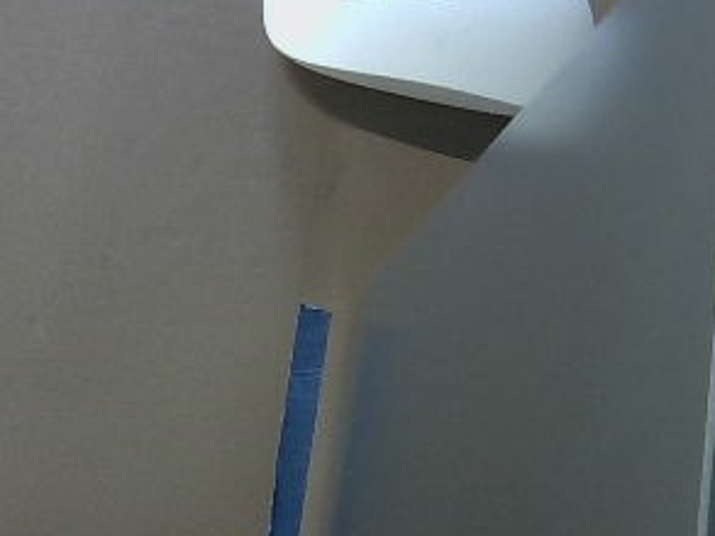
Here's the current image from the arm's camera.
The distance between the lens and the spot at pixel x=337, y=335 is 34.5 cm.
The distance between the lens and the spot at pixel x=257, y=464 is 32.8 cm.
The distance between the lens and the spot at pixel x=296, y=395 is 33.6 cm.
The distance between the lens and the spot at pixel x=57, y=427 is 31.8 cm.
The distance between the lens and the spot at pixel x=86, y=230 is 33.6 cm.
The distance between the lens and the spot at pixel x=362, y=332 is 34.1 cm.
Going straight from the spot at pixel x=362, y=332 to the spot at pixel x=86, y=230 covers 8.6 cm.
